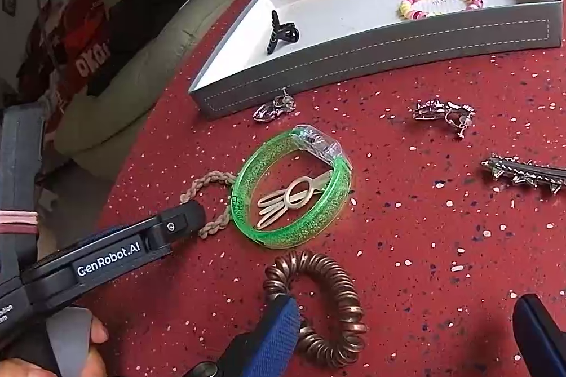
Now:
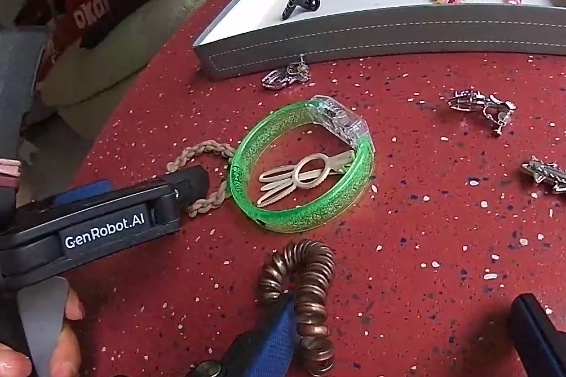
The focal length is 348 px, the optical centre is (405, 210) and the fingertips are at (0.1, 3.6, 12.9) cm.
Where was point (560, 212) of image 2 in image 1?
[522, 202]
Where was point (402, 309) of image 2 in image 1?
[381, 304]
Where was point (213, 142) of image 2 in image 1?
[217, 174]
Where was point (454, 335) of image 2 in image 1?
[426, 323]
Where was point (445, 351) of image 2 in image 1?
[420, 338]
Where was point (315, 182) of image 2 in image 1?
[302, 202]
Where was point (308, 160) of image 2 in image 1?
[296, 183]
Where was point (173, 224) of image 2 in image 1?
[164, 249]
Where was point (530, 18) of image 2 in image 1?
[488, 20]
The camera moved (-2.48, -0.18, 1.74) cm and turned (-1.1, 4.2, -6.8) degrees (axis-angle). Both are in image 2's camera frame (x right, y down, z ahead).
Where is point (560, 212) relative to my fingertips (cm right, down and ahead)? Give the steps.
Match in image 1: (522, 202)
Lens distortion: too large to triangulate
Estimated depth ≈ 14.1 cm
Right of the camera ≈ 6.8 cm
Down from the camera ≈ 0.1 cm
Offset = (right, down, depth) − fingertips = (6.8, 0.1, 14.1) − (0.1, 3.6, 12.9) = (6.7, -3.5, 1.2) cm
Is that point where the fingertips would close? no
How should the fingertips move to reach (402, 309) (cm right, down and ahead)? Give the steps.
Match in image 1: (381, 304)
Lens distortion: small
Corrected for the turn = (381, 304) rotated by (1.1, -4.2, 6.8) degrees = (345, 293)
Shift in x = 345 − 402 = -57 px
Pixels from centre = 345 − 405 = -60 px
Depth = (focal length × move right − pixels from centre × move ahead) / shift = (348 × (-2.48) − (-60) × 1.74) / (-57) = (-863.04 − (-104.4)) / (-57) = -758.64 / (-57) = 13.3 cm
Right of the camera = (x − centre x) × depth / focal length = (402 − 405) × 13.3 / 348 = -0.1 cm
Down from the camera = (y − centre y) × depth / focal length = (309 − 210) × 13.3 / 348 = 3.8 cm
Offset = (right, down, depth) − fingertips = (-0.1, 3.8, 13.3) − (0.1, 3.6, 12.9) = (-0.2, 0.2, 0.4) cm
Is that point where the fingertips would close? yes
